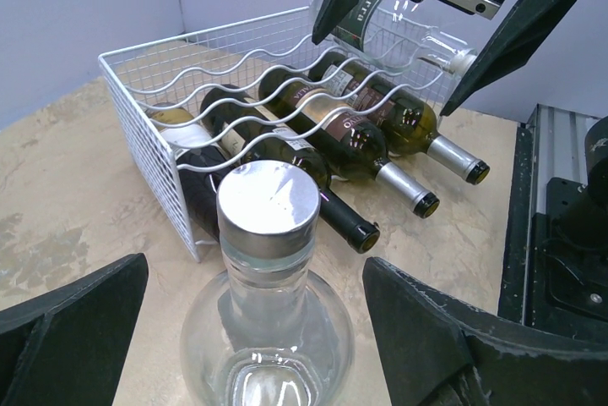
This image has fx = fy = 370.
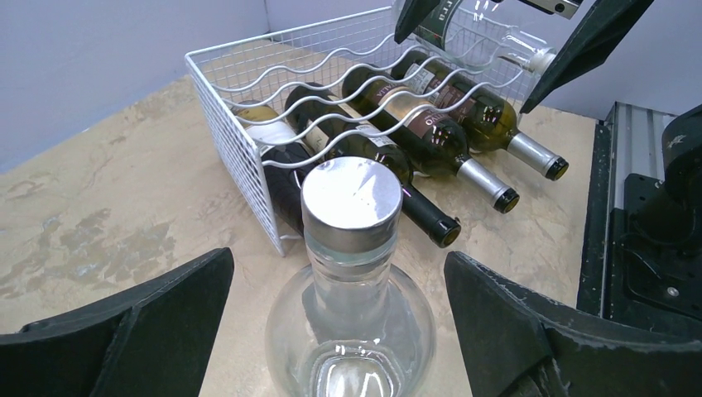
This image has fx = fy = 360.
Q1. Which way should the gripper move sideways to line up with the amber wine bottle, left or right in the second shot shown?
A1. right

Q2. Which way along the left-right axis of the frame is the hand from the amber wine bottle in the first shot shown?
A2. left

